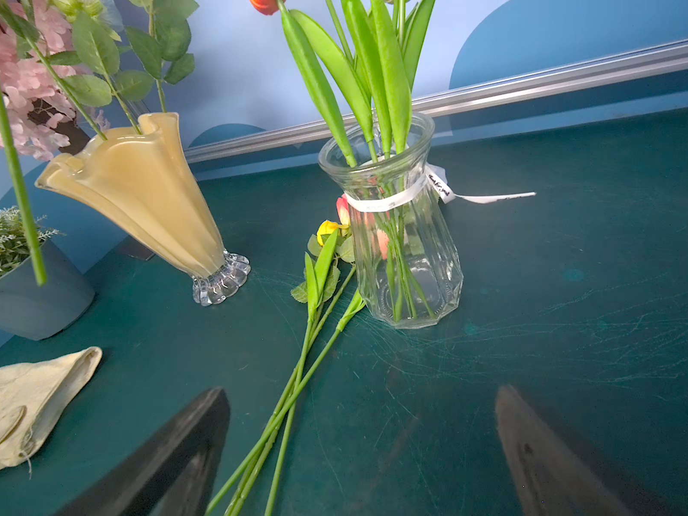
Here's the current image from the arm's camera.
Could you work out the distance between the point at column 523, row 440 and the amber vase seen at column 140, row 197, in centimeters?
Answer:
38.7 cm
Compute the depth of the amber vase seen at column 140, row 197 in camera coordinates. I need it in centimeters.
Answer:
32.9 cm
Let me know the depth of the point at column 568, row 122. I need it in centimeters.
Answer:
47.0 cm
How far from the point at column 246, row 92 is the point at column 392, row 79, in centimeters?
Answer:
55.1 cm
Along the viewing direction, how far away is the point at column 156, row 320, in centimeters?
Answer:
46.9 cm
